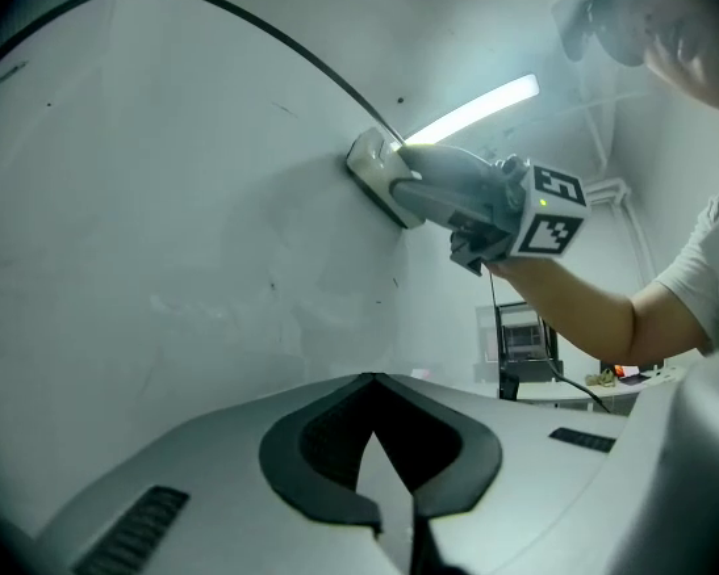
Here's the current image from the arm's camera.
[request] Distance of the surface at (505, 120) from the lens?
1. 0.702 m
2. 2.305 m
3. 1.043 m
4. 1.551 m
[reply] 3.
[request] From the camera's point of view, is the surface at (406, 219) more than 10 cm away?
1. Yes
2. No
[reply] 1.
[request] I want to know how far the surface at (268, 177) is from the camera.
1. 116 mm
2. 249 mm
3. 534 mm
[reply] 1.
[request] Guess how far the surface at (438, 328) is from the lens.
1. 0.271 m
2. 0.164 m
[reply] 1.
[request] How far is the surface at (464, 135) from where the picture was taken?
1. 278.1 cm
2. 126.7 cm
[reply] 2.
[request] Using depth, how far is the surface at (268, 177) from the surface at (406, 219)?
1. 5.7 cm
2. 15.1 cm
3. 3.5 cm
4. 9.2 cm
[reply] 2.
